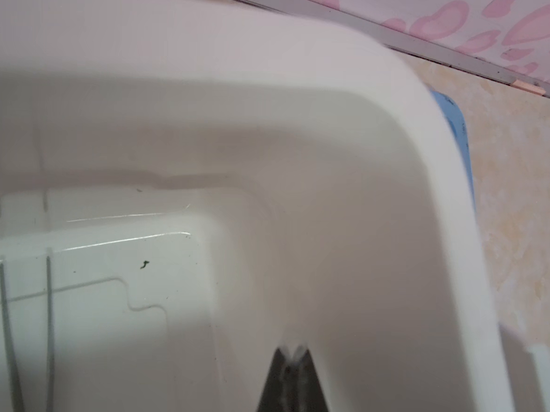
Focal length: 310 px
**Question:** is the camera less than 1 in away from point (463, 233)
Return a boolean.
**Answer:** false

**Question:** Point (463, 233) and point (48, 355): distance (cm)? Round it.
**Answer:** 20 cm

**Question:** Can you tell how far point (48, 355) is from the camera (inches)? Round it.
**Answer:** 7 in

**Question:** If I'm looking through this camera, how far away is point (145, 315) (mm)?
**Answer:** 194 mm

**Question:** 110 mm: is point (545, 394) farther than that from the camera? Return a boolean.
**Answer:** false

